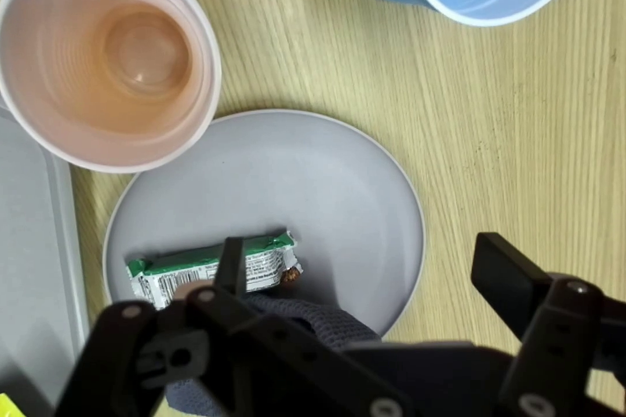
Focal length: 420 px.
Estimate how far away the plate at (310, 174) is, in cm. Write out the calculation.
Physical size ≈ 24.7 cm
Edge pixels: (121, 195), (424, 233)
Size in pixels = √((424 - 121)² + (233 - 195)²) = 305 px
Depth = focal length · physical size / size in pixels = 420 · 24.7 / 305 = 34.0 cm
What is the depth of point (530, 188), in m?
0.380
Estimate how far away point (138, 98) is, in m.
0.292
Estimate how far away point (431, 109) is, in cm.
33.6
